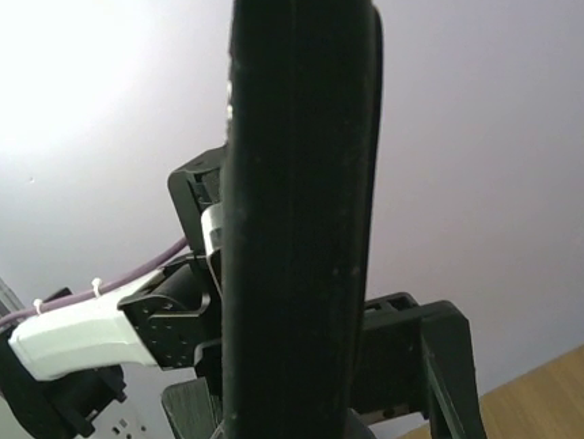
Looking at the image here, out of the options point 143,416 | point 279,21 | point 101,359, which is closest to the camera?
point 279,21

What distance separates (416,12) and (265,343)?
0.711m

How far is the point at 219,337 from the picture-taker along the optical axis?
31.7cm

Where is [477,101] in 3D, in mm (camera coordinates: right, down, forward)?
(244, -154, 709)

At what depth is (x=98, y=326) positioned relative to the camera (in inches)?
15.72

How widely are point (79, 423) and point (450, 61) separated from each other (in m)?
0.603

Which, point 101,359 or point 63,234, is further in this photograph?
point 63,234

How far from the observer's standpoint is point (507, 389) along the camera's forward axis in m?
0.728

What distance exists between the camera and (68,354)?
0.439 meters

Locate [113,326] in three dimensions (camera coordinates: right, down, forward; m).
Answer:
(-0.131, 0.079, 0.384)

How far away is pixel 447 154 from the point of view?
72.6 cm

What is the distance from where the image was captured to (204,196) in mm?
297

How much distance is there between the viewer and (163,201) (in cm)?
76.9

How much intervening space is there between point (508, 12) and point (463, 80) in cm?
9.5

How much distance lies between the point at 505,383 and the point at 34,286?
2.371ft

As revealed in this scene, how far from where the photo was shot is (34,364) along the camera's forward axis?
456mm

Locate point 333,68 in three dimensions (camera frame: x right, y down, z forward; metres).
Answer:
(0.004, -0.013, 0.048)

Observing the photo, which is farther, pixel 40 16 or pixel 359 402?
pixel 40 16

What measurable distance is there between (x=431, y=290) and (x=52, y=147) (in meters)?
0.582

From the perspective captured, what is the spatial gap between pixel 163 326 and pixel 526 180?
1.877ft

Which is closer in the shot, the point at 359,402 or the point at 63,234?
the point at 359,402

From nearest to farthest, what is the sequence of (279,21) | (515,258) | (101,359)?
1. (279,21)
2. (101,359)
3. (515,258)

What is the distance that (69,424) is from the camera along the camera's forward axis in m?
0.475
